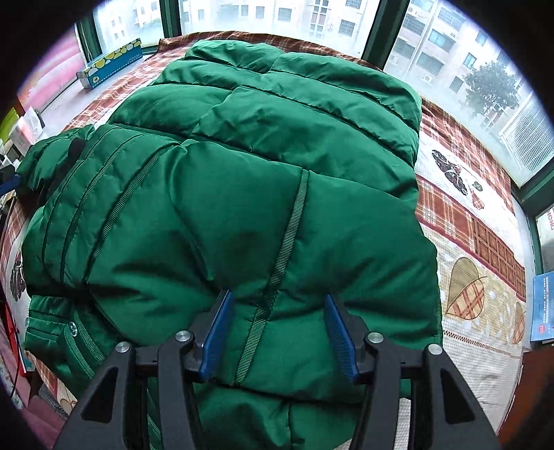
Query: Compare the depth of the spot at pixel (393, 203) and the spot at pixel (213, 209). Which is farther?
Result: The spot at pixel (393, 203)
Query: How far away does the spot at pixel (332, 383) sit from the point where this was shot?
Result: Approximately 0.092 m
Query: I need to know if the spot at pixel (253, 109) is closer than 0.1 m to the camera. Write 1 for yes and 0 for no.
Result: 0
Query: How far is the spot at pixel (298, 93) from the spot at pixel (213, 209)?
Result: Approximately 0.178 m
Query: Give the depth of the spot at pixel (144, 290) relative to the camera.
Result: Approximately 0.092 m
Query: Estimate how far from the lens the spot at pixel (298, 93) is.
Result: Approximately 0.195 m
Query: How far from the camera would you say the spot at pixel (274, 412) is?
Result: Approximately 0.090 m
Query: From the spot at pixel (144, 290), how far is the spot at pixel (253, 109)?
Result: Approximately 0.172 m
